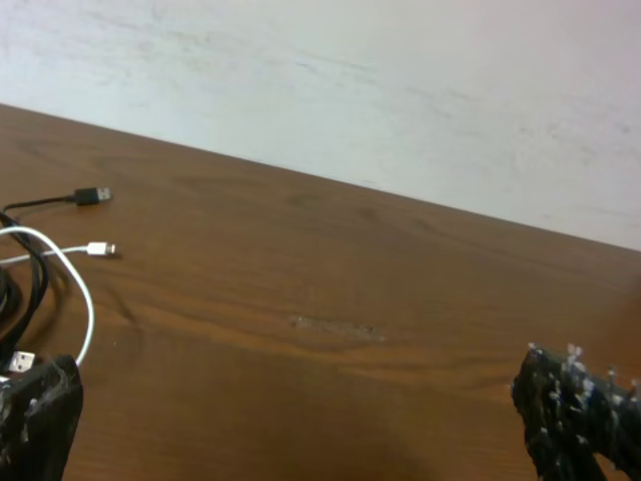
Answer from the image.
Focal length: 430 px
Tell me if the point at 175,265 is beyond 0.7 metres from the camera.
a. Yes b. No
b
